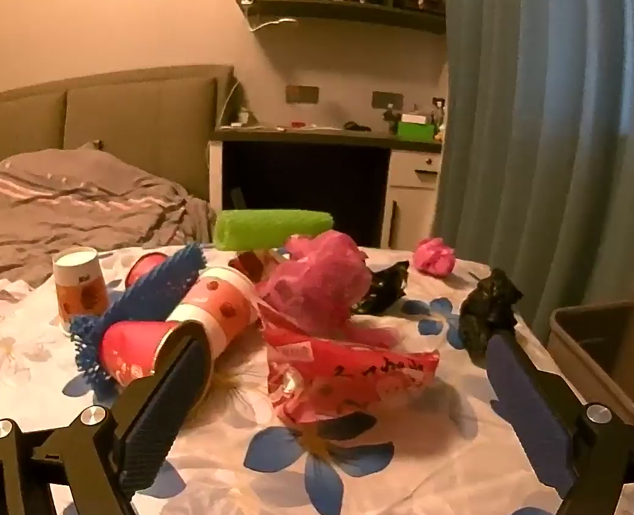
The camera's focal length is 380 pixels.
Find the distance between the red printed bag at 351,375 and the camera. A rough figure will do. 212 mm.
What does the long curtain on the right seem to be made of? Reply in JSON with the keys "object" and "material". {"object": "curtain", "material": "fabric"}
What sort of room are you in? A bedroom
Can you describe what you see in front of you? A cluttered table holds paper cups, crumpled plastic bags, a red printed wrapper, a blue bristly object and a green roll-shaped object. Behind it are a bed with rumpled bedding and a desk against the wall. A curtain hangs on the right, with a bin-like container below it.
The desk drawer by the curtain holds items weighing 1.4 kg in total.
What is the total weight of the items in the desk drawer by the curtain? The items in the drawer weigh 1.4 kg in total.
